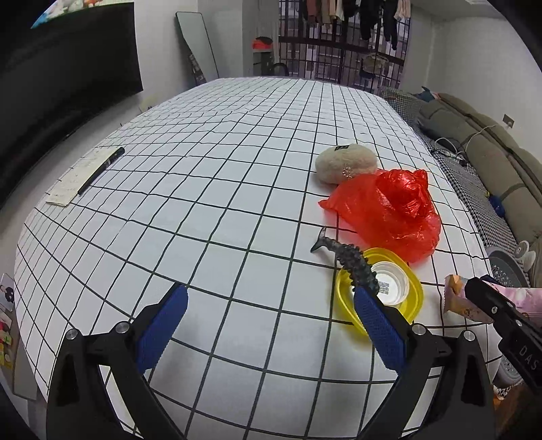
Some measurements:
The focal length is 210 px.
(1) How much distance lies between point (252, 368) and point (298, 129), point to point, in centimetres? Just the number.
Solution: 38.3
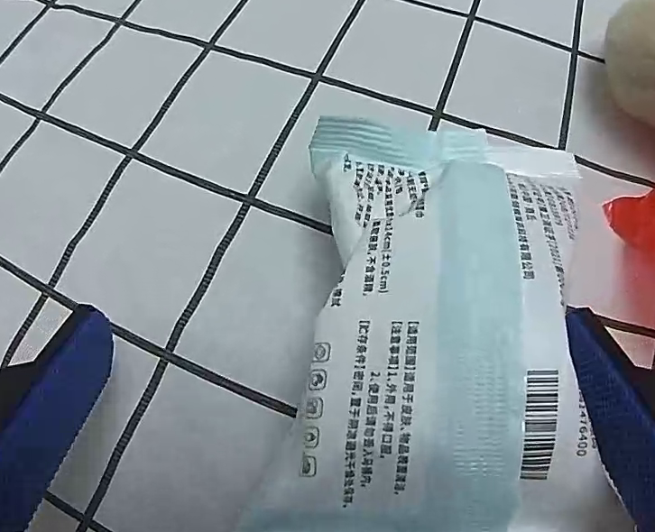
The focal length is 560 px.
(2) How much distance lies between point (409, 419) and point (199, 502), point to point, in centimetres? Just the number.
Solution: 5.5
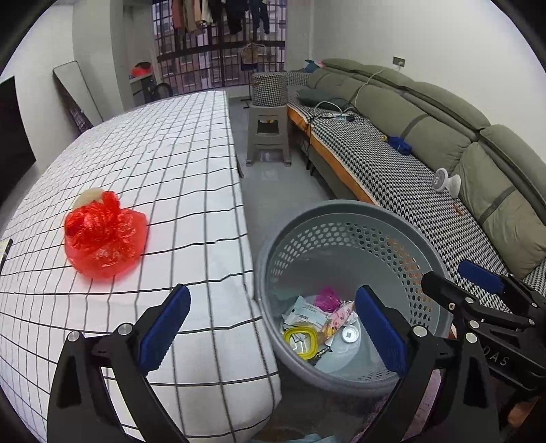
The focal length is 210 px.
(3) How much distance lies between point (162, 317) and point (147, 386), point to point, in centimetres? Just the number.
Solution: 3.9
